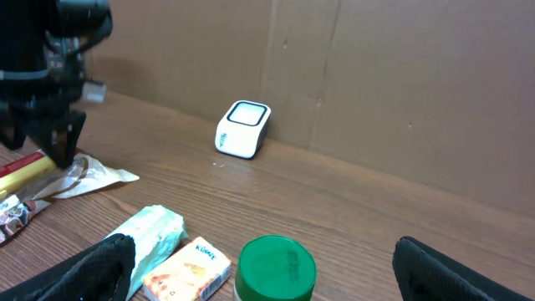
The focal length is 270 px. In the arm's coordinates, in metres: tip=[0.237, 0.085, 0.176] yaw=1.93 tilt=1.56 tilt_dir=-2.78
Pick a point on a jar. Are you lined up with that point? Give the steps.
Jar: at (276, 272)
Going straight down, the gripper lands: below the picture
Gap right in the picture ≈ 0.022 m
Gap up in the picture ≈ 0.082 m
Picture right, in the arm's axes = (cos(yaw), sin(yaw)) = (cos(1.93), sin(1.93)) = (-0.352, 0.936)
Picture up, in the arm's axes = (-sin(yaw), cos(yaw)) = (-0.936, -0.352)
Move = gap right · picture right + gap up · picture up = 0.022 · (-0.352, 0.936) + 0.082 · (-0.936, -0.352) = (-0.084, -0.008) m
Goal = tip + move = (0.237, 0.085) + (-0.084, -0.008) = (0.153, 0.077) m
Distance to move = √((-0.084)² + (-0.008)²) = 0.084 m
Lined up (within 0.02 m)? 0.084 ≥ 0.02, so no
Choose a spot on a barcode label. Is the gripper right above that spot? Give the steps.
Barcode label: at (214, 285)
Going straight down, the gripper lands: below the picture
Gap right in the picture ≈ -0.029 m
Gap up in the picture ≈ 0.118 m
Picture right, in the arm's axes = (cos(yaw), sin(yaw)) = (cos(1.93), sin(1.93)) = (-0.352, 0.936)
Picture up, in the arm's axes = (-sin(yaw), cos(yaw)) = (-0.936, -0.352)
Move = gap right · picture right + gap up · picture up = -0.029 · (-0.352, 0.936) + 0.118 · (-0.936, -0.352) = (-0.100, -0.069) m
Goal = tip + move = (0.237, 0.085) + (-0.100, -0.069) = (0.137, 0.016) m
Distance to move = √((-0.100)² + (-0.069)²) = 0.121 m
Lined up (within 0.02 m)? 0.121 ≥ 0.02, so no
